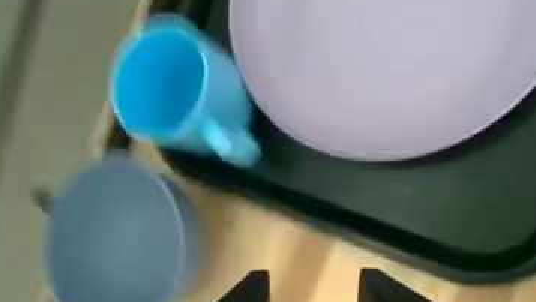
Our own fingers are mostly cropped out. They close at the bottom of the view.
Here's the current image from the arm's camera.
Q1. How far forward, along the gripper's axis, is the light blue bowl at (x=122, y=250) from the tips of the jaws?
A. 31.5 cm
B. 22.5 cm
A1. A.

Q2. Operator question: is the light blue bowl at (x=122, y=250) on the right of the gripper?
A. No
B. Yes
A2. A.

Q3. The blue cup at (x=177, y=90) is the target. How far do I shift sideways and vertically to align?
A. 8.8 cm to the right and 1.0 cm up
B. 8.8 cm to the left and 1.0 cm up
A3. B.

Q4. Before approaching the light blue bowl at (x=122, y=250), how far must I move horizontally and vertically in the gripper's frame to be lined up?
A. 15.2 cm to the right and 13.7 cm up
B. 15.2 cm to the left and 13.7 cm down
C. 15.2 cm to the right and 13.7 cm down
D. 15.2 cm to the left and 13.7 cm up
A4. B.

